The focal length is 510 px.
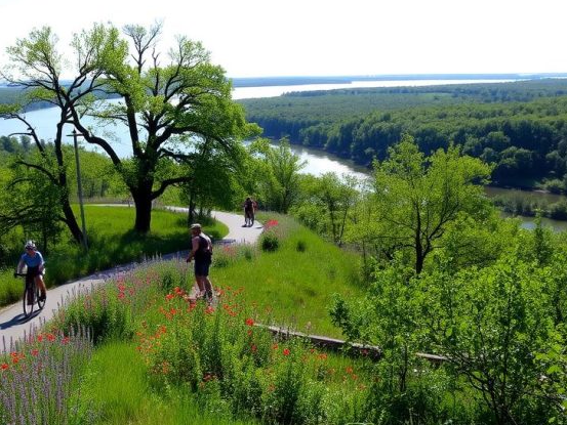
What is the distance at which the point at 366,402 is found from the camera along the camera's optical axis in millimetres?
6495

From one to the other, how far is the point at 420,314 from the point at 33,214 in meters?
24.2

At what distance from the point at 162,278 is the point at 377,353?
636 cm

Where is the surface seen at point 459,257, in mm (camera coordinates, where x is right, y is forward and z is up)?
(8238, 26181, -2176)

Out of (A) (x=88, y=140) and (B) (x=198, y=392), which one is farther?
(A) (x=88, y=140)

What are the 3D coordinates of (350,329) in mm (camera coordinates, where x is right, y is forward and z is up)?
(996, 8197, -1824)

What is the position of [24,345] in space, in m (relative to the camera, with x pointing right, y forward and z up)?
(-3.96, 7.22, -2.05)

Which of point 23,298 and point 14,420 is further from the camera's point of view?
point 23,298

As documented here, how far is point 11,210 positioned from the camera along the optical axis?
26.0 meters

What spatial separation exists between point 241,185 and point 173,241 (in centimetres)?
481

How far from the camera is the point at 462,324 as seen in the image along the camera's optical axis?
5.75m

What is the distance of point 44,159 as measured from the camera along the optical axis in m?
25.4

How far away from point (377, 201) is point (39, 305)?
2114cm

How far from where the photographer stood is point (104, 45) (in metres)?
22.8

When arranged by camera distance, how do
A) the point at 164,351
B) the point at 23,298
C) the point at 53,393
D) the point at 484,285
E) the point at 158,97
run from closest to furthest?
the point at 53,393 < the point at 484,285 < the point at 164,351 < the point at 23,298 < the point at 158,97

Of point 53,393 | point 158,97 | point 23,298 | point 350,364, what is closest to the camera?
point 53,393

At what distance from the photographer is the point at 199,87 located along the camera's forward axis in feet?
82.2

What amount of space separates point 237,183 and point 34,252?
49.6 feet

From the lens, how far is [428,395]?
22.0 ft

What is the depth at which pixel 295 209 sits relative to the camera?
51154 mm

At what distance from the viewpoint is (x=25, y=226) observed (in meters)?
25.8

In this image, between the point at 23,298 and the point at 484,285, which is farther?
the point at 23,298

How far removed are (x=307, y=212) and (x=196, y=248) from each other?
3535 cm
